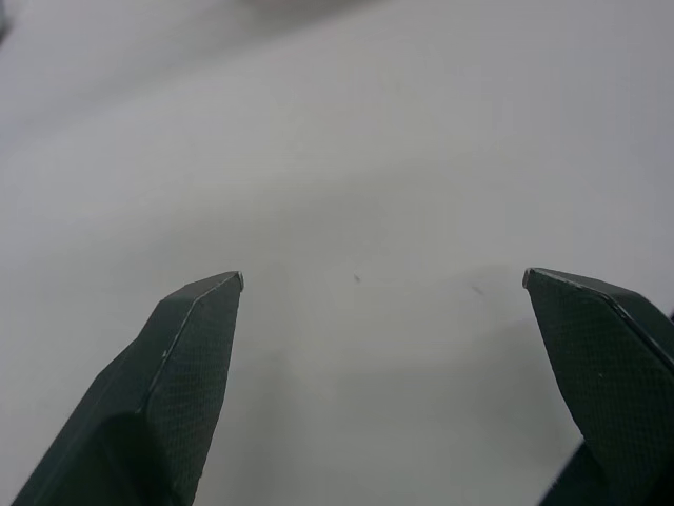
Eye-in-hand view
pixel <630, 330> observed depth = 6.5 cm.
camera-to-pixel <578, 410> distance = 7.6 cm.
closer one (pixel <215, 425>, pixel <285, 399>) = Pixel <215, 425>.
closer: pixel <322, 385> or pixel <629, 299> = Pixel <629, 299>.
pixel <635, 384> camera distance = 6.3 cm.
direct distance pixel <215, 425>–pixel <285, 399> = 3.5 cm.
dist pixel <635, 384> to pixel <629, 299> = 1.5 cm.
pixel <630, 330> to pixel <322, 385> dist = 7.4 cm.
